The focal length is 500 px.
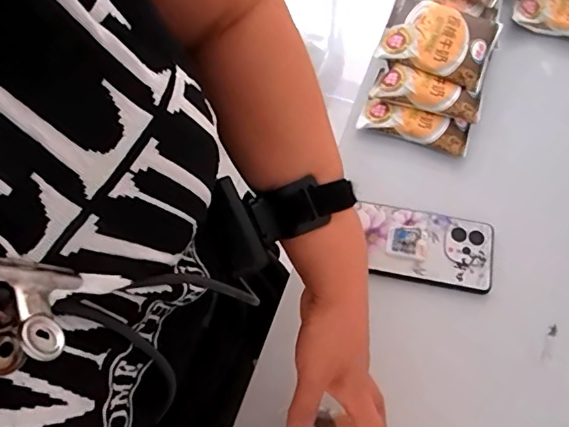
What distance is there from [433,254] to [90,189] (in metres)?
0.402

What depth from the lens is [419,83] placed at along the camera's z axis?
56.9 cm

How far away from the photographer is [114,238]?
21.2cm

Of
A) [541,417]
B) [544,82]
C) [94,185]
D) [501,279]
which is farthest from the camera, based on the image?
[544,82]

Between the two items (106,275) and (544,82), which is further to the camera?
(544,82)

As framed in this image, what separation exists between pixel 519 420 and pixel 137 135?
443 mm

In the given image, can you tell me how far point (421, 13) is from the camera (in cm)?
58.0

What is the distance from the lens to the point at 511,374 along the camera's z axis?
48.0cm

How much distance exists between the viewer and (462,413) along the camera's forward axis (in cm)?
47.0

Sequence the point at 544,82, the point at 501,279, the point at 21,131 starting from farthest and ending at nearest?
1. the point at 544,82
2. the point at 501,279
3. the point at 21,131

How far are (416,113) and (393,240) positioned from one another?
15.8cm

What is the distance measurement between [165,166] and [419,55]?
445 mm

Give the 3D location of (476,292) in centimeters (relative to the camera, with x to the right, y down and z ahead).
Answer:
(20.1, 8.1, 50.8)

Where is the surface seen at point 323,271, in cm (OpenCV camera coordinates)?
(2.8, 3.9, 34.5)

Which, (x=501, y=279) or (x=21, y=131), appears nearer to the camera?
(x=21, y=131)

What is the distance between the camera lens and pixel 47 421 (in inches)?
8.14

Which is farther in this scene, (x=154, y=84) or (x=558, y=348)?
(x=558, y=348)

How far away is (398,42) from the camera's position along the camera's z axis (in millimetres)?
576

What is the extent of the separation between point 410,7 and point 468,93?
0.132 meters

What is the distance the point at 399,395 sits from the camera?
1.558 ft

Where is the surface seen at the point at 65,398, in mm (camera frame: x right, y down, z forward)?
(-86, 73, 215)

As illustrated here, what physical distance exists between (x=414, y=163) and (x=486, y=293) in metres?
0.177

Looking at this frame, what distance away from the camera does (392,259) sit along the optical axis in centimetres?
52.4
